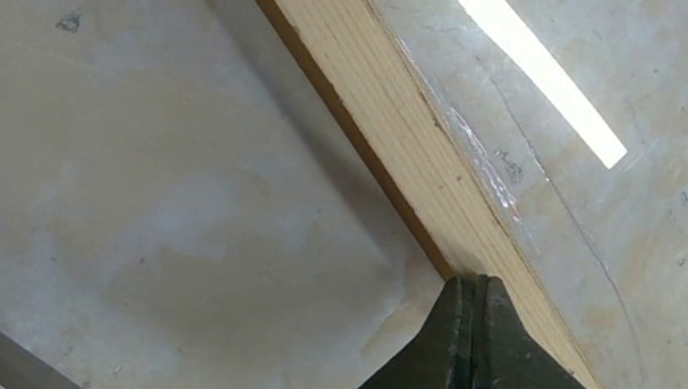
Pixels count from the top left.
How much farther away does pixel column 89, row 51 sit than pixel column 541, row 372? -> ~5.1 cm
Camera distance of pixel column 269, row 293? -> ~15.7 cm
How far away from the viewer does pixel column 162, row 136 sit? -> ~14.6 cm
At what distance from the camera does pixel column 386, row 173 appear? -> ~14.2 cm
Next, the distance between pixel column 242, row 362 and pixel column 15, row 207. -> ~5.5 cm
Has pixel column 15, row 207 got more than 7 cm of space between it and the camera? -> Yes
